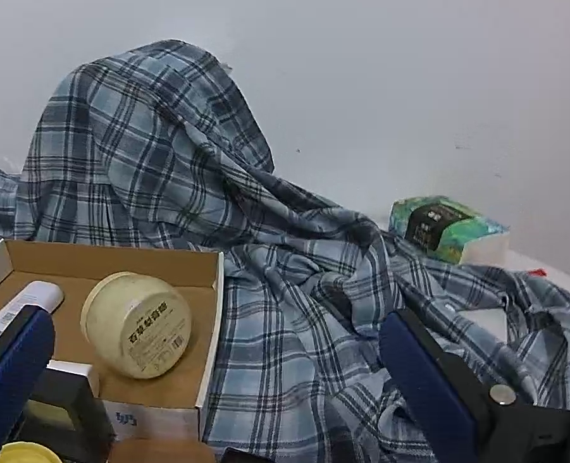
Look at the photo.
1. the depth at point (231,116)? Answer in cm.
About 39.6 cm
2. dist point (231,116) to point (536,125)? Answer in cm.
About 49.1 cm
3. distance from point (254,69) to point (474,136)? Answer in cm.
About 34.0 cm
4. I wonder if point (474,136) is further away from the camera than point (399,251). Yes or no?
Yes
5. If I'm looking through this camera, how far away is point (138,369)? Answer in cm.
About 23.8 cm
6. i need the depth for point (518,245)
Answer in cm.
About 60.8 cm
